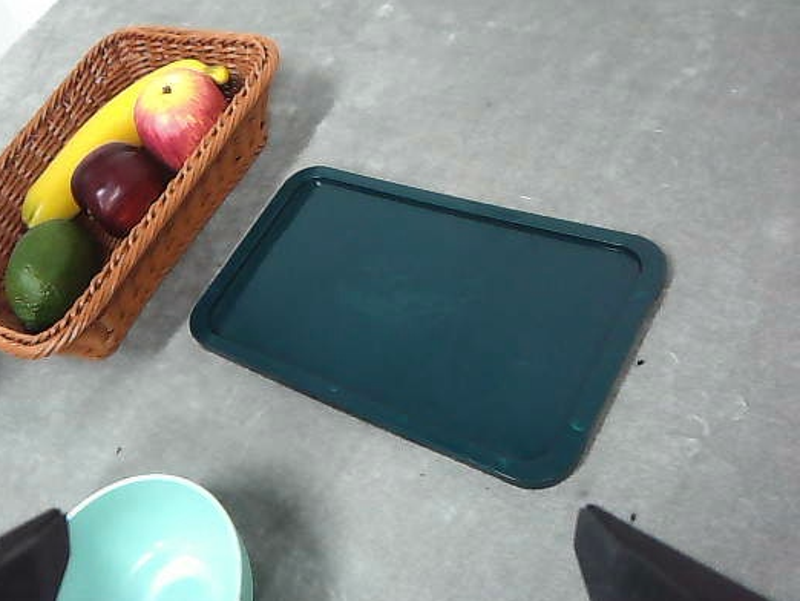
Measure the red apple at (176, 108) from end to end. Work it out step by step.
Physical size ≈ 6.7 cm
Edge pixels: (147, 148), (203, 73)
Size in the image = √((203 − 147)² + (148 − 73)²) = 94 px
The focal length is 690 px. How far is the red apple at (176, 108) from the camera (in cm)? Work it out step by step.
Depth = focal length × physical size ÷ size in the image = 690 × 6.7 ÷ 94 = 49.2 cm
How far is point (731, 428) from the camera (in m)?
0.333
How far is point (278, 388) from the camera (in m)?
0.428
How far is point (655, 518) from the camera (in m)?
0.324
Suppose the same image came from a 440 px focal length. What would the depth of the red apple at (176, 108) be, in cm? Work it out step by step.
Depth = focal length × physical size ÷ size in the image = 440 × 6.7 ÷ 94 = 31.4 cm
